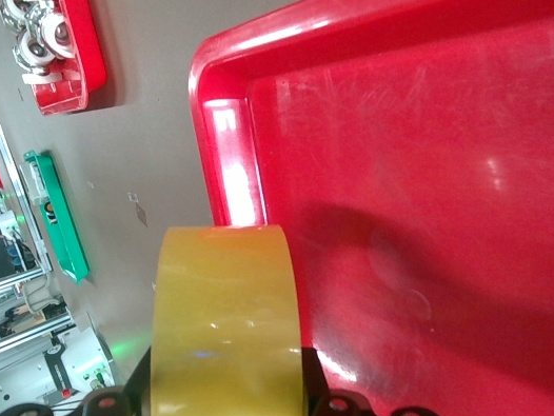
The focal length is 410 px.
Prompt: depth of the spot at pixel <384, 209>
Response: 7.6 inches

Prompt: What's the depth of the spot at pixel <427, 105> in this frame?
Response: 6.4 inches

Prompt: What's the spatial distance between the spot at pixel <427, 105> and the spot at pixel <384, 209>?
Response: 2.1 inches

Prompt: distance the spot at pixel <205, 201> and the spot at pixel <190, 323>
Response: 8.5 inches

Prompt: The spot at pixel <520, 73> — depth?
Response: 5.3 inches

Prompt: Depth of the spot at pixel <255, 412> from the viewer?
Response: 5.1 inches

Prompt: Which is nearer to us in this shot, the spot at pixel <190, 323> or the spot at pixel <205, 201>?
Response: the spot at pixel <190, 323>

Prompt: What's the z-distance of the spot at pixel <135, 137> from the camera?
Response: 17.0 inches

